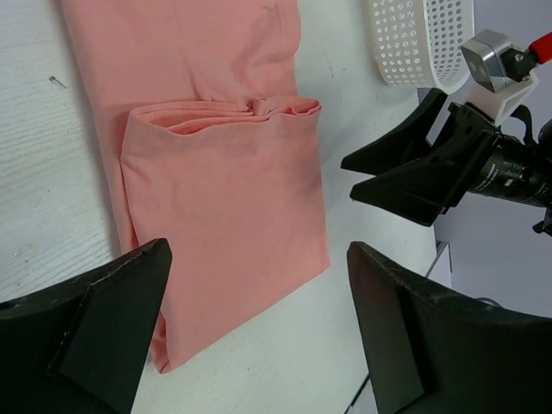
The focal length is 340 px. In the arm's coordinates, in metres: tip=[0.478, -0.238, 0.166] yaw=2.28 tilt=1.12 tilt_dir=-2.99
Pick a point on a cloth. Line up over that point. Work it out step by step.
Cloth: pixel (205, 128)
Spot straight below the gripper: (128, 232)
Gap right in the image ≈ 0.045 m
Gap up in the image ≈ 0.074 m
Image right, in the arm's axes = (cos(yaw), sin(yaw)) = (cos(2.28), sin(2.28)) = (-0.651, 0.759)
Image up, in the arm's axes = (-sin(yaw), cos(yaw)) = (-0.759, -0.651)
Move = gap right × image right + gap up × image up = 0.045 × (-0.651, 0.759) + 0.074 × (-0.759, -0.651) = (-0.085, -0.014) m
New position = tip + move = (0.478, -0.238) + (-0.085, -0.014) = (0.393, -0.252) m
Distance to move = √((-0.085)² + (-0.014)²) = 0.086 m
Lined up already (within 0.02 m)? 0.086 ≥ 0.02, so no
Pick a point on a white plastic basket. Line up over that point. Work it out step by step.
White plastic basket: pixel (418, 34)
Spot straight below the gripper: (128, 232)
Gap right in the image ≈ 0.350 m
Gap up in the image ≈ 0.240 m
Image right, in the arm's axes = (cos(yaw), sin(yaw)) = (cos(2.28), sin(2.28)) = (-0.651, 0.759)
Image up, in the arm's axes = (-sin(yaw), cos(yaw)) = (-0.759, -0.651)
Move = gap right × image right + gap up × image up = 0.350 × (-0.651, 0.759) + 0.240 × (-0.759, -0.651) = (-0.410, 0.109) m
New position = tip + move = (0.478, -0.238) + (-0.410, 0.109) = (0.068, -0.129) m
Distance to move = √((-0.410)² + 0.109²) = 0.424 m
Lined up already (within 0.02 m)? 0.424 ≥ 0.02, so no
